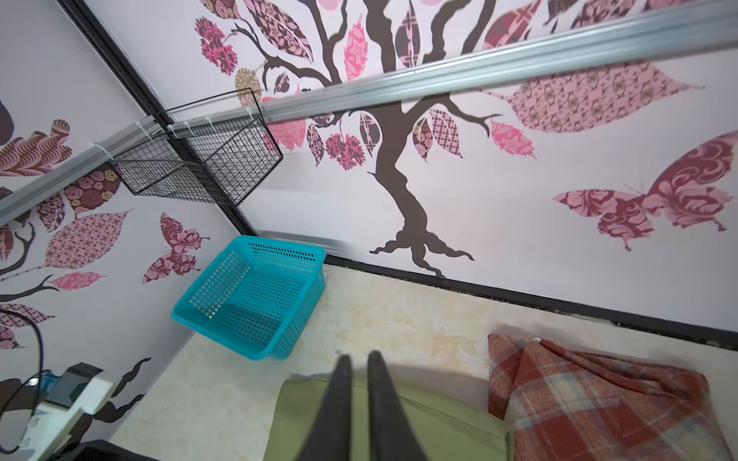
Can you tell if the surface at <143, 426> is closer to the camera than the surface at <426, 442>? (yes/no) no
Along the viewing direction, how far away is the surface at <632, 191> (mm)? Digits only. 358
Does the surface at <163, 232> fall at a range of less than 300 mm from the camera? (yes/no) no
